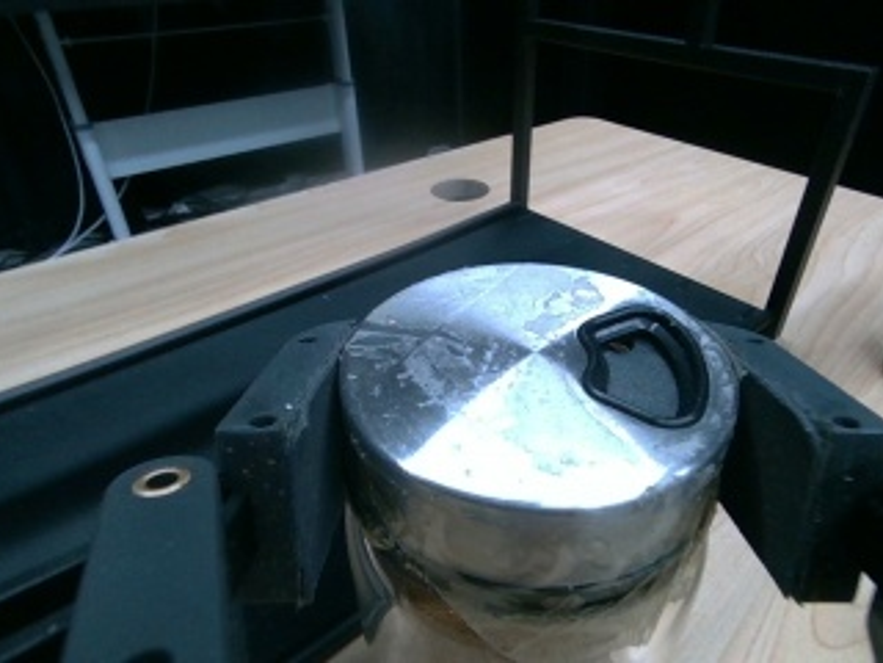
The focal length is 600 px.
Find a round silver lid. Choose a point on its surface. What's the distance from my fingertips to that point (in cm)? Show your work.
Where the fingertips would meet: pixel (514, 372), depth ≈ 11.4 cm
Round silver lid: pixel (539, 385), depth ≈ 8.0 cm
Ahead = object depth - fingertip depth = 8.0 - 11.4 = -3.4 cm
Right of the fingertips ≈ 0.0 cm
Down from the fingertips ≈ 0.0 cm
Distance = √(ahead² + right² + down²) = √((-3.4)² + 0.0² + 0.0²) = 3.4 cm
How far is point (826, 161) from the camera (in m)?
0.225
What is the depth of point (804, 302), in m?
0.307
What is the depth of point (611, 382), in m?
0.081
